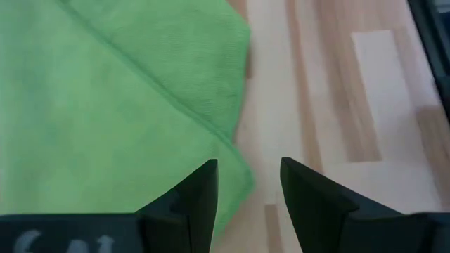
[request] What is the two-direction offset between the gripper axis and the lime green towel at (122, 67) (centimeters)? A rough figure will do. Reply in plain English.
[reply] Lining up the fingers on the lime green towel means moving them 11 cm to the left and 4 cm up.
[request] how much further forward from fingertips to the lime green towel
In centimeters, please. A rough figure will do. Reply in plain English.
[reply] For the fingertips to be even with the lime green towel, the arm must advance 12 cm.
